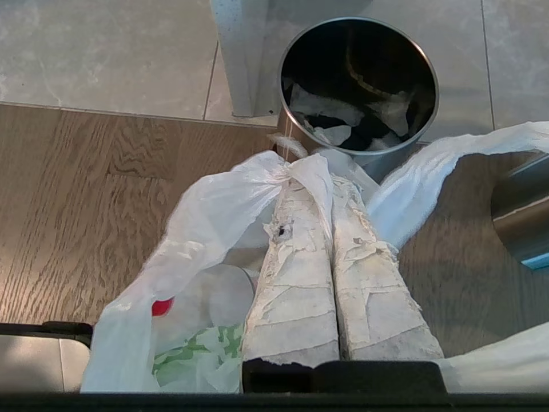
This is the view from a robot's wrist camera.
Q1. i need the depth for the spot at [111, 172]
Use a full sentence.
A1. The spot at [111, 172] has a depth from the camera of 74.9 cm.

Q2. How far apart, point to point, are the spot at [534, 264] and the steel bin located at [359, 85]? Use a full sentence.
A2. From the spot at [534, 264] to the steel bin located at [359, 85] it is 49.7 cm.

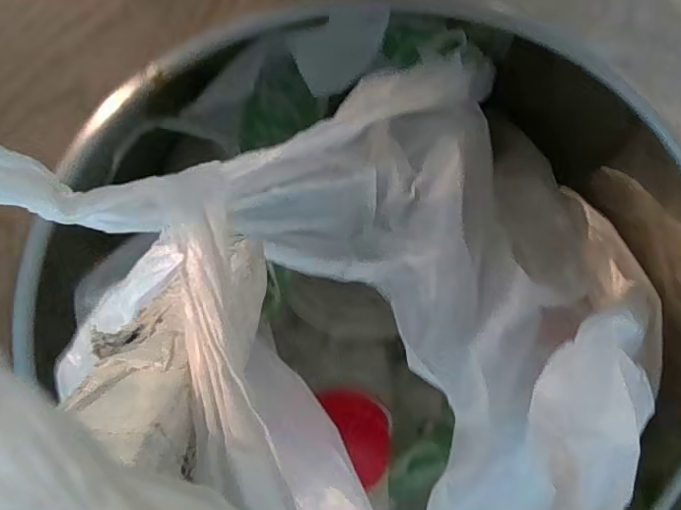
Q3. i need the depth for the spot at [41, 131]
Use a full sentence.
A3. The spot at [41, 131] has a depth from the camera of 46.8 cm.

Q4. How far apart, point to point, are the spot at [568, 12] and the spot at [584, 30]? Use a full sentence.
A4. From the spot at [568, 12] to the spot at [584, 30] it is 1.8 cm.

